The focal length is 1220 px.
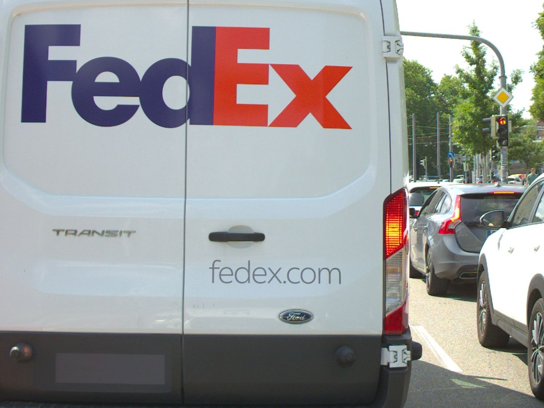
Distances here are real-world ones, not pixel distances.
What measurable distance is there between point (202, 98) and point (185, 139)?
19 centimetres

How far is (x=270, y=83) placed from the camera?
5.20 metres

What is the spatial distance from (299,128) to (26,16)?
1.28m

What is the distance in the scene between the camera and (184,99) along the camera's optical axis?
17.1ft

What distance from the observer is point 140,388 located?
5136mm

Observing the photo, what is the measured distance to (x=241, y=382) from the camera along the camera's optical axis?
16.7ft

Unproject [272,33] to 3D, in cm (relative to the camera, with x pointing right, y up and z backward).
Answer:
(0, 72, -520)

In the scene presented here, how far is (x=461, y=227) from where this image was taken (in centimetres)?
1525

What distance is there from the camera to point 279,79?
5.23 metres

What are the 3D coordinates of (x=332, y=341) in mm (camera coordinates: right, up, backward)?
(254, -576, -5131)

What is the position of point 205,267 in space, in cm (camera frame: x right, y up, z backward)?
(-28, -26, -514)

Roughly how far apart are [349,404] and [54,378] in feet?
4.14

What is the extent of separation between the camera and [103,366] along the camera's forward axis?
5174 mm

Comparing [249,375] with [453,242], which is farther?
[453,242]

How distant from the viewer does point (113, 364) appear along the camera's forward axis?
5.13m

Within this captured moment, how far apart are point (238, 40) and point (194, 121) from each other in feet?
1.32

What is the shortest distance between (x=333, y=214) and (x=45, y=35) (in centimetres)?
147

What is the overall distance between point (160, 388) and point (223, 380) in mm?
290

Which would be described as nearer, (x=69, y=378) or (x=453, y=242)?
(x=69, y=378)

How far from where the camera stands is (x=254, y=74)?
520 centimetres
